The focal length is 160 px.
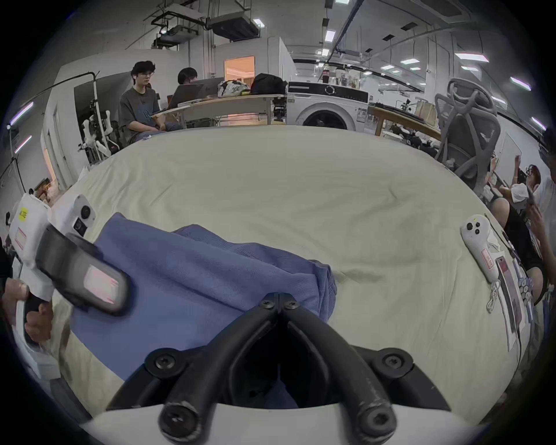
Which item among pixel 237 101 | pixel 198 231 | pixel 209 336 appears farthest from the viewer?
pixel 237 101

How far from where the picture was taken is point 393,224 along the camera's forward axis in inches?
7.66

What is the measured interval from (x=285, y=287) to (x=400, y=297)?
117 millimetres

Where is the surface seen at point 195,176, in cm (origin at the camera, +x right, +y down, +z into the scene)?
(-16.3, -9.0, 29.1)

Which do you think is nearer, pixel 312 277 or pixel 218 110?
pixel 312 277

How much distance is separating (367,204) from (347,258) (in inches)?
4.55

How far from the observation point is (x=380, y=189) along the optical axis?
26.4cm

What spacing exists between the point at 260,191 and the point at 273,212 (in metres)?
0.054

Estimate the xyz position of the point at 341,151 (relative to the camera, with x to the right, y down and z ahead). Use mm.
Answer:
(181, -204, 421)

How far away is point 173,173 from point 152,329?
32.5 centimetres

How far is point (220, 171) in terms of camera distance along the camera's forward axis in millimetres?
305

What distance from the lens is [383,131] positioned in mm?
1779

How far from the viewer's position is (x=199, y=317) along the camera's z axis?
0.111 meters

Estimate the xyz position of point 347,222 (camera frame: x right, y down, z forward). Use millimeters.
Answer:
(88, 0, 198)

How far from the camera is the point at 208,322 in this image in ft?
0.356

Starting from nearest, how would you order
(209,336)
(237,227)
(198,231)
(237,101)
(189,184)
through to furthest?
(209,336) < (198,231) < (237,227) < (189,184) < (237,101)

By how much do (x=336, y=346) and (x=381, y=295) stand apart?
102 mm

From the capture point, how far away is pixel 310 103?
3.074ft

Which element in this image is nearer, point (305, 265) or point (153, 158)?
point (305, 265)

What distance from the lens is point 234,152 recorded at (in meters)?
0.390

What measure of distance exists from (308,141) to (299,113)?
73.4cm

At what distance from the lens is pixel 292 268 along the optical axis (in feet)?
0.451

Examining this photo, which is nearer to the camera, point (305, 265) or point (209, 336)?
point (209, 336)
